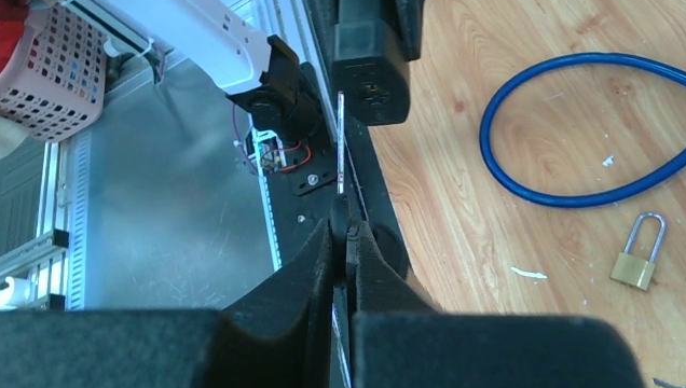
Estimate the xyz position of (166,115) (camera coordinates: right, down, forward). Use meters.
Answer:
(-0.295, -0.132, 0.785)

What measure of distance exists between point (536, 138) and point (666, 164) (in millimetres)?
122

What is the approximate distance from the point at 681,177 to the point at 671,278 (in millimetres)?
96

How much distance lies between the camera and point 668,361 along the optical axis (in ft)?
1.239

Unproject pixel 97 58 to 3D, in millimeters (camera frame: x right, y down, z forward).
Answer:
(-456, -253, 869)

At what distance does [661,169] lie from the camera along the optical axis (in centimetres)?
41.2

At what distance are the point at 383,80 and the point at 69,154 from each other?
0.873 m

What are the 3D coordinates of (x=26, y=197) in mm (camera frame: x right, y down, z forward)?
(-1627, 17, 2451)

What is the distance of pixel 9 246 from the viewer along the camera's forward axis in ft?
7.773

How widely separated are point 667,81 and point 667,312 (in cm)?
22.7

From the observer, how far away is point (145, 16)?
0.402 meters

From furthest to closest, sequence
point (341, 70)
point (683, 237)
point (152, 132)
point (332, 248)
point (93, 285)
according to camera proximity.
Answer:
point (152, 132) > point (93, 285) > point (683, 237) > point (341, 70) > point (332, 248)

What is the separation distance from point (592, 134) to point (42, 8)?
836mm

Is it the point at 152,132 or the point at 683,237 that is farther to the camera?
the point at 152,132

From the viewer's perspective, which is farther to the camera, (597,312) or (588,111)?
(588,111)

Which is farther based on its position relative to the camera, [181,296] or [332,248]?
[181,296]

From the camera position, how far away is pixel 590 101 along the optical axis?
18.61 inches

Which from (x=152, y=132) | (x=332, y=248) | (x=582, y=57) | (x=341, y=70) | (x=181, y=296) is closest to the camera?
(x=332, y=248)

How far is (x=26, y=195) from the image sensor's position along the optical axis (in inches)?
96.72

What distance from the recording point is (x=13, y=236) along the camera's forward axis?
93.53 inches

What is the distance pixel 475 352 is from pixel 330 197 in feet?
1.796

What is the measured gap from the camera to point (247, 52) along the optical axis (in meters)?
0.471

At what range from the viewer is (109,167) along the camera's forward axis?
807 millimetres
